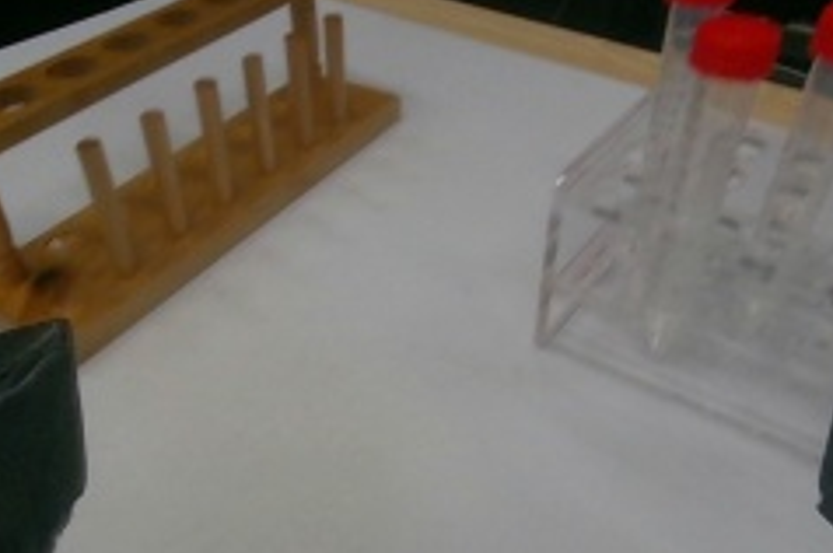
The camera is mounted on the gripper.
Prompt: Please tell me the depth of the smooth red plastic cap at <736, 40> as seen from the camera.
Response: Close to 19.3 cm.

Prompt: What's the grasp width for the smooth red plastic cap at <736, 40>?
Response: It's about 2.0 cm across.

